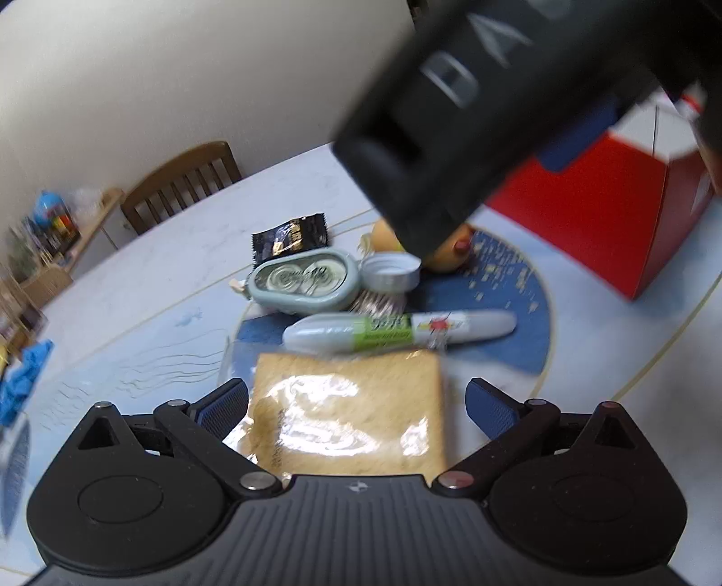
Taking depth into account, pixel (586, 358) and pixel (437, 259) are 0.126 m apart.
Going straight from pixel (472, 286) to pixel (406, 349) covers 0.083 m.
The distance from the camera to pixel (166, 432) is 0.078 m.
Pixel (437, 259) lies at roughly 0.241 m from the camera.
From pixel (465, 264) to pixel (76, 339) it is 0.541 m.
The range from the camera to pixel (76, 339) is 0.384 m.
